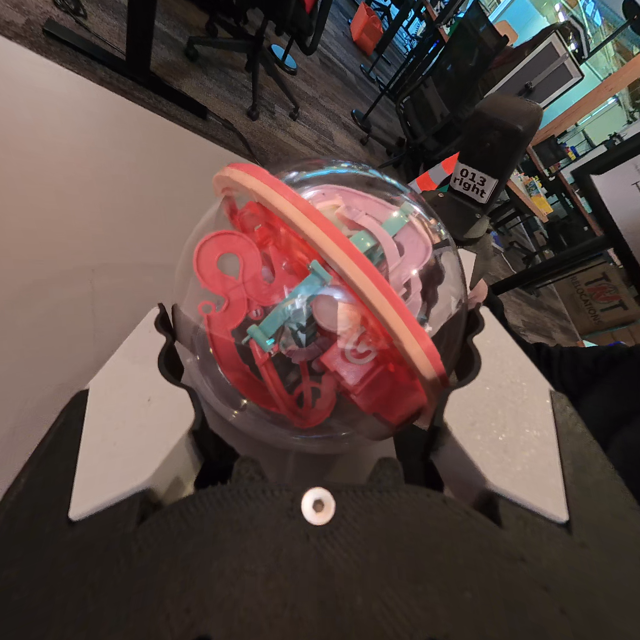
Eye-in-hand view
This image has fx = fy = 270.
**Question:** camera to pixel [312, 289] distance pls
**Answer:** 9.5 centimetres

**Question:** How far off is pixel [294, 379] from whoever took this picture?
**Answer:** 10.2 centimetres

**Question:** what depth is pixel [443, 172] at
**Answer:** 125.2 centimetres

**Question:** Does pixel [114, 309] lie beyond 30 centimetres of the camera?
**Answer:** no

